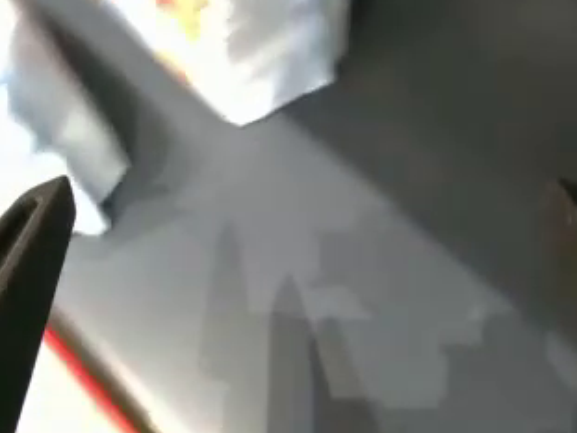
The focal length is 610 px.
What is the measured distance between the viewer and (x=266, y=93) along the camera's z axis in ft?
0.934

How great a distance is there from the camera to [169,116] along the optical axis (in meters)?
0.296

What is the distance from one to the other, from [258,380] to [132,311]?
6.1 centimetres

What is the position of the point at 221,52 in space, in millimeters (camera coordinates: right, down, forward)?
(-28, -67, 248)

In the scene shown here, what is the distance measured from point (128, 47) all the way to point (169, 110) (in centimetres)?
4.4

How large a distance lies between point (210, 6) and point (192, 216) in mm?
94

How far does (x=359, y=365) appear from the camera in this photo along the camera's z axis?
9.83 inches

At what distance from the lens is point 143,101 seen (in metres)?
0.299

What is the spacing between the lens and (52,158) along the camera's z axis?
9.27 inches

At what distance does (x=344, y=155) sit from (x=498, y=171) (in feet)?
0.229

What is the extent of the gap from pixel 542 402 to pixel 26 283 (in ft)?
0.687

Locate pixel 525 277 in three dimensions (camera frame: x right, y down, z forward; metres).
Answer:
(0.100, 0.026, 0.263)

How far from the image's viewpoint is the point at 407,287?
26.2 centimetres

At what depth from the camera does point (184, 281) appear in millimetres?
264

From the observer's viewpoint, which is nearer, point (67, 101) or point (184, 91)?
point (67, 101)

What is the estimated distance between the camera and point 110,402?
24.8 cm

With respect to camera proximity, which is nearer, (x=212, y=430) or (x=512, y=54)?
(x=212, y=430)

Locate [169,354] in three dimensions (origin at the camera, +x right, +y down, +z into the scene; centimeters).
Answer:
(-5.0, 5.7, 25.2)

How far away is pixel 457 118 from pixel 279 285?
11.7 cm

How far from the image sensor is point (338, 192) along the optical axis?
0.917 ft

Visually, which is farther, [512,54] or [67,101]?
[512,54]
